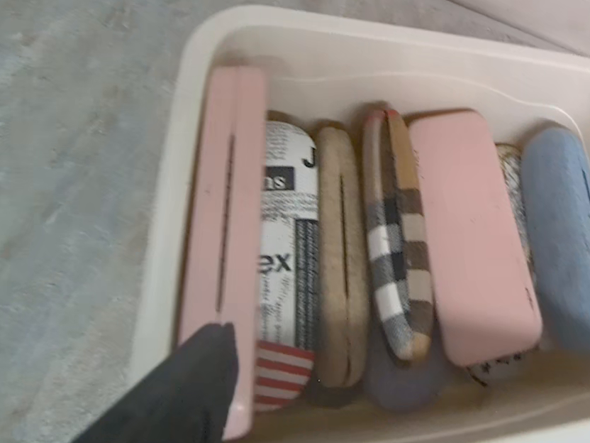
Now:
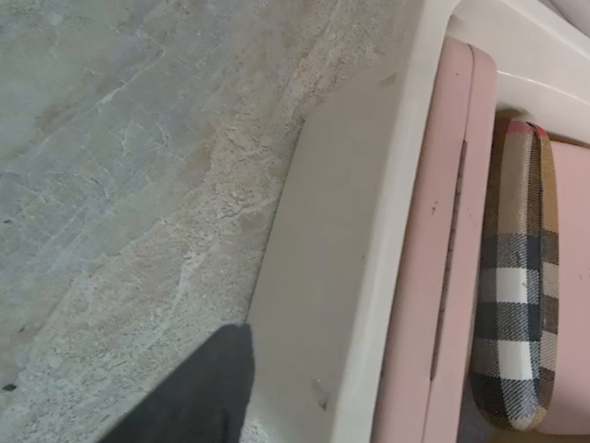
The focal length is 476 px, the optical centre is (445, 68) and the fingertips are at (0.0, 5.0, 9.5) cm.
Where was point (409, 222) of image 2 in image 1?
[190, 208]
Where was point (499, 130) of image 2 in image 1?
[359, 125]
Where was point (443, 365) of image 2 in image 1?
[229, 299]
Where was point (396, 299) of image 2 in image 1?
[183, 265]
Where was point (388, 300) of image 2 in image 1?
[172, 267]
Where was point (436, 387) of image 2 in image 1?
[224, 317]
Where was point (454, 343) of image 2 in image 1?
[238, 282]
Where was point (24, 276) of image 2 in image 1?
[10, 371]
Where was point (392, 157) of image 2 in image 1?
[163, 167]
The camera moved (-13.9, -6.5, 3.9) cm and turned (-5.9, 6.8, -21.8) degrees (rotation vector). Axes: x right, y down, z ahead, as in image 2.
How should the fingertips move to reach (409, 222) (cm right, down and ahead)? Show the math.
Match in image 1: (190, 208)
Lens distortion: small
Without the rotation = (190, 208) rotated by (5.9, -6.8, 21.8) degrees = (90, 45)
Disparity in x = 90 − 409 = -319 px
Pixels from centre = 90 − 445 = -355 px
Depth = (focal length × move right − pixels from centre × move ahead) / disparity = (476 × (-13.9) − (-355) × 3.9) / (-319) = (-6616.4 − (-1384.5)) / (-319) = -5231.9 / (-319) = 16.4 cm
Right of the camera ≈ -1.2 cm
Down from the camera ≈ 5.0 cm
Offset = (right, down, depth) − fingertips = (-1.2, 5.0, 16.4) − (0.0, 5.0, 9.5) = (-1.2, 0.0, 6.9) cm
Between the fingers? no
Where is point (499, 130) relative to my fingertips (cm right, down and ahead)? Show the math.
Match in image 1: (359, 125)
Lens distortion: small
Without the rotation = (359, 125) rotated by (5.9, -6.8, 21.8) degrees = (295, 30)
Disparity in x = 295 − 499 = -204 px
Pixels from centre = 295 − 445 = -150 px
Depth = (focal length × move right − pixels from centre × move ahead) / disparity = (476 × (-13.9) − (-150) × 3.9) / (-204) = (-6616.4 − (-585)) / (-204) = -6031.4 / (-204) = 29.6 cm
Right of the camera ≈ 3.3 cm
Down from the camera ≈ 3.6 cm
Offset = (right, down, depth) − fingertips = (3.3, 3.6, 29.6) − (0.0, 5.0, 9.5) = (3.3, -1.4, 20.1) cm
Between the fingers? no
